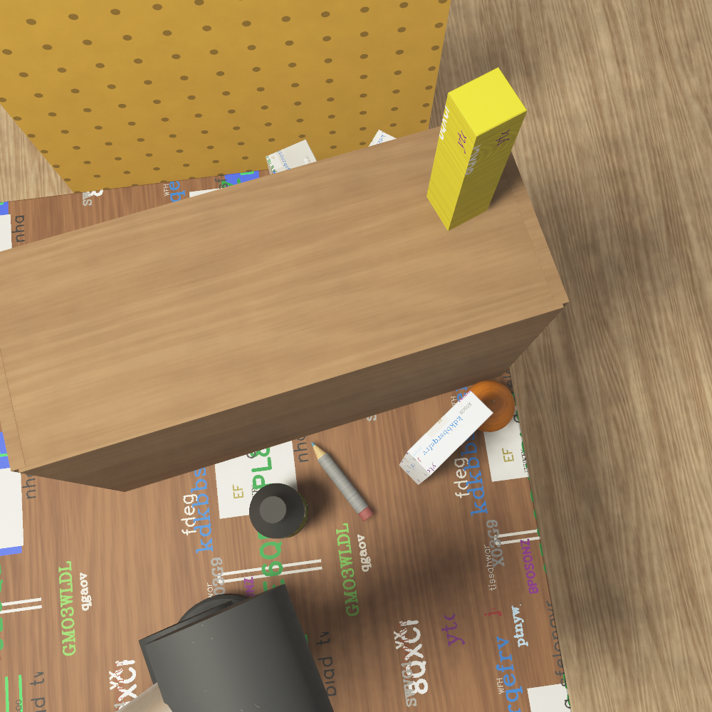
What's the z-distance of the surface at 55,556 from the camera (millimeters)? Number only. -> 1009
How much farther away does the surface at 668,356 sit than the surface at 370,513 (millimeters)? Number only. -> 886
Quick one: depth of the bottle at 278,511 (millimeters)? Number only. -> 889
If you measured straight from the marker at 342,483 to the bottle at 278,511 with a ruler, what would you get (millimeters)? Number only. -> 142
